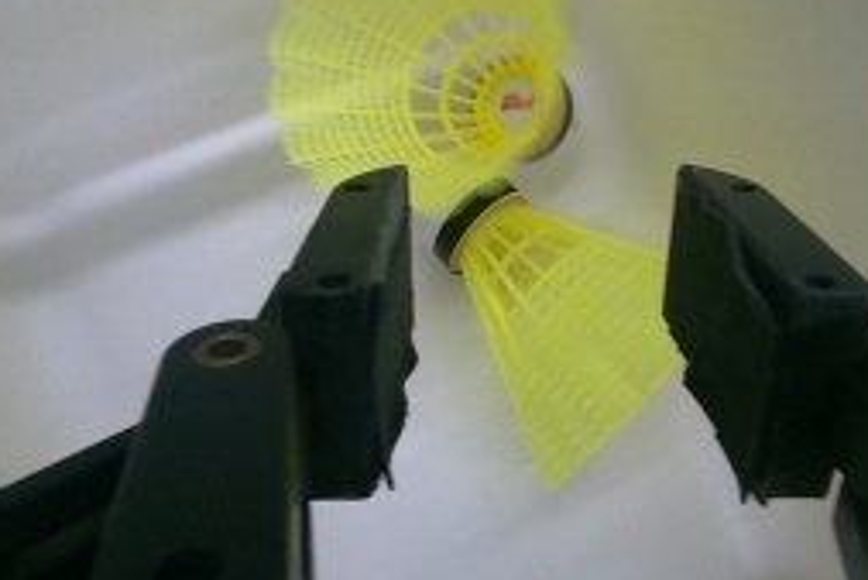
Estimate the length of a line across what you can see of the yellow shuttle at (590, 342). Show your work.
Physical size: about 5.3 cm
Edge pixels: (536, 210), (624, 423)
Apparent size = sqrt((624 - 536)^2 + (423 - 210)^2) = 230 px
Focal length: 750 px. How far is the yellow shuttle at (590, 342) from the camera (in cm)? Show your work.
Distance from the camera = focal length * physical size / apparent size = 750 * 5.3 / 230 = 17.3 cm
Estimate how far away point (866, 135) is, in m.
0.234
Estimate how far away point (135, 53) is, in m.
0.190
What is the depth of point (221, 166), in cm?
20.1
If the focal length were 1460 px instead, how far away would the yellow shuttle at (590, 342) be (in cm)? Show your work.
Distance from the camera = focal length * physical size / apparent size = 1460 * 5.3 / 230 = 33.6 cm
